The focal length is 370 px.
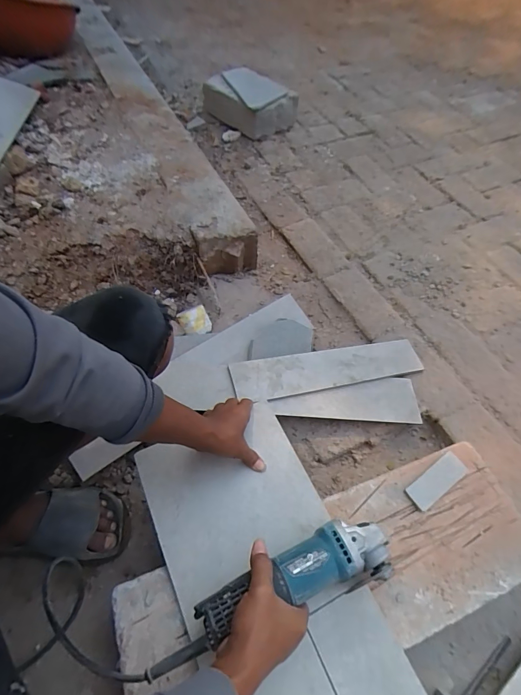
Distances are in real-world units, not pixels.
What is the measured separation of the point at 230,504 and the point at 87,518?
0.224 m

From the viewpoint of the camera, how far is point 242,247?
89.7 cm

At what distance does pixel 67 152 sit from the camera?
105.3 cm

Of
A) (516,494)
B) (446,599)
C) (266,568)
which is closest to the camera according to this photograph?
(266,568)

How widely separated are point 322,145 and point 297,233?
520mm

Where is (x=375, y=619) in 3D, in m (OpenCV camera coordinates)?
(0.149, 0.352, 0.479)

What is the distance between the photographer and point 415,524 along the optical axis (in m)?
0.557

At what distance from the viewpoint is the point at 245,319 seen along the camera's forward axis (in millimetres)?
840

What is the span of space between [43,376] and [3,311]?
6.0 centimetres

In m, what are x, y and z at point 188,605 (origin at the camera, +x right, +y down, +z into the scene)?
(-0.091, 0.327, 0.469)

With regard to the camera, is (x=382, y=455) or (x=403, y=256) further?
(x=403, y=256)

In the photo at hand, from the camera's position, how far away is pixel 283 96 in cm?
132.4

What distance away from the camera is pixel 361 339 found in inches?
33.20

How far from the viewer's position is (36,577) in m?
0.568

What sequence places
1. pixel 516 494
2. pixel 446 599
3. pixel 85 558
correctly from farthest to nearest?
pixel 516 494, pixel 85 558, pixel 446 599

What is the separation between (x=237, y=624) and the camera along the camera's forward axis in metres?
0.378

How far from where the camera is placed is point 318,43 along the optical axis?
85.18 inches

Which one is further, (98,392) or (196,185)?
(196,185)

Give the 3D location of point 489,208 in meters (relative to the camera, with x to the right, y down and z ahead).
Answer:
(0.691, -0.418, 1.115)

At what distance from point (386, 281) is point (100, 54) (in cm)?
150.9

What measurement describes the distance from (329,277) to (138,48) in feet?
6.485

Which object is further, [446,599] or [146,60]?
[146,60]

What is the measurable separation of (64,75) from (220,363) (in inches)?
52.40
